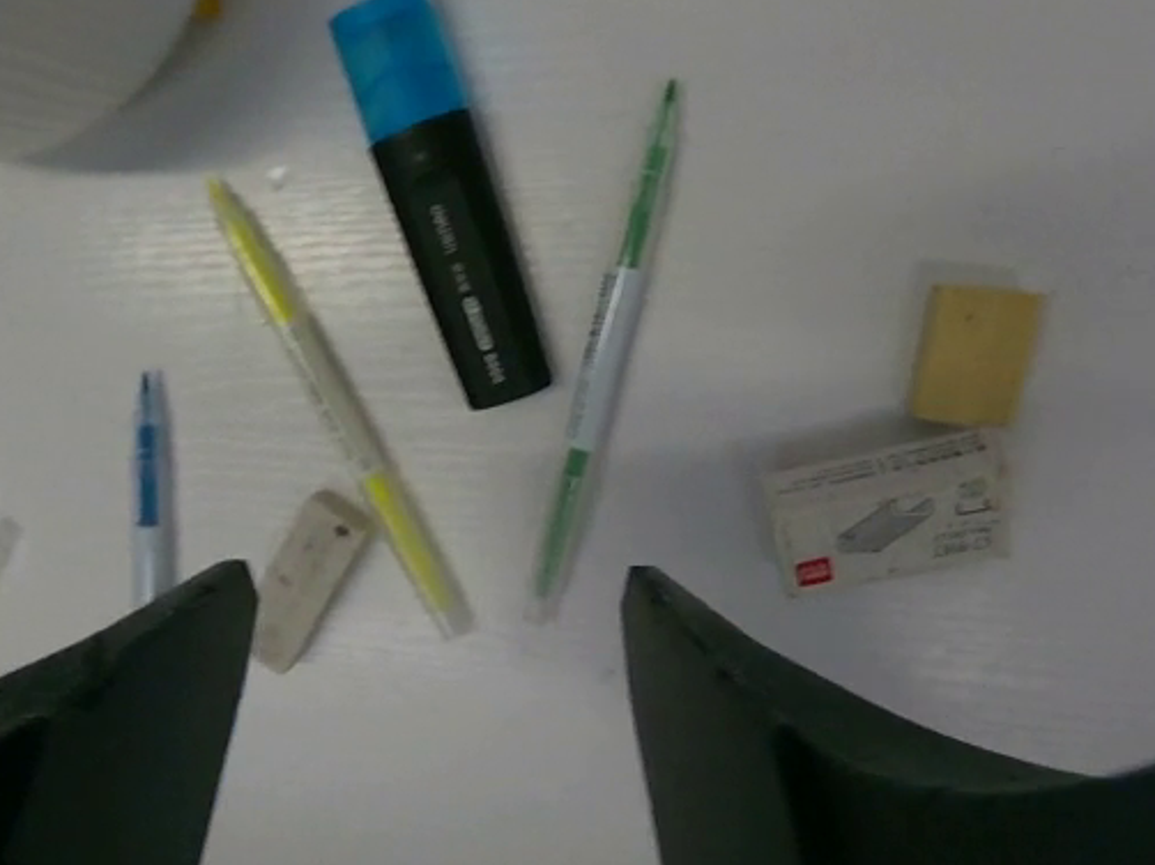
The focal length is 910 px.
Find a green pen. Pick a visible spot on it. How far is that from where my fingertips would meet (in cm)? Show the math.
Where the fingertips would meet: at (433, 588), depth ≈ 14.9 cm
Green pen: at (620, 304), depth ≈ 23.4 cm
Ahead = object depth − fingertip depth = 23.4 − 14.9 = 8.5 cm
Right of the fingertips ≈ 4.5 cm
Down from the fingertips ≈ -6.2 cm
Distance = √(ahead² + right² + down²) = √(8.5² + 4.5² + (-6.2)²) = 11.4 cm
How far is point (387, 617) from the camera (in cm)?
26.9
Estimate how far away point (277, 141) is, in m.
0.24
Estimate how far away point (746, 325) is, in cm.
23.0
